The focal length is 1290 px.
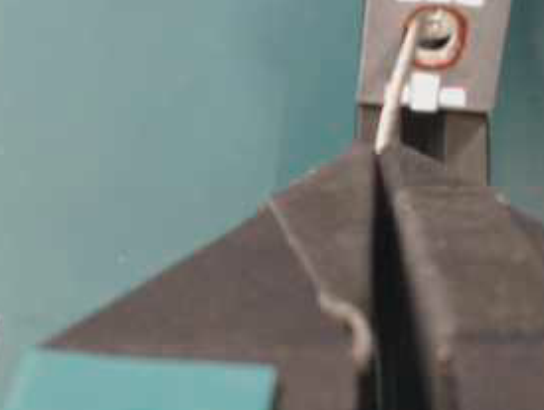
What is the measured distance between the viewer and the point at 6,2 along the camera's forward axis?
0.25 metres

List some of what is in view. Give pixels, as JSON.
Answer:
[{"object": "wire", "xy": [398, 86]}]

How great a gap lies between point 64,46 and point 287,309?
160 millimetres

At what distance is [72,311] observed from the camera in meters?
0.21

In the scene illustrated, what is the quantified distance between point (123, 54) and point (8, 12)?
0.02 m

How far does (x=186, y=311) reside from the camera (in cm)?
9.1

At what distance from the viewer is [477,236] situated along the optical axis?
10.8cm

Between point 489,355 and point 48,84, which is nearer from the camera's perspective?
point 489,355

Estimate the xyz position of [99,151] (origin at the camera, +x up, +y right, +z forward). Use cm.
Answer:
(0.9, -3.0, 22.7)

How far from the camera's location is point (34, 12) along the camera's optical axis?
246mm

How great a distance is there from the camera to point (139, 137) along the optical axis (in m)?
0.23

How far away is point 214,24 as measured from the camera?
0.805 ft

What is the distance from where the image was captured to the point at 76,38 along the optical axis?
0.24 metres

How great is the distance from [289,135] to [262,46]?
22 mm

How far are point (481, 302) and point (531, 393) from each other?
0.048 feet

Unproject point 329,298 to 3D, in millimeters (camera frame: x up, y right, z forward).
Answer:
(-7, 4, 93)
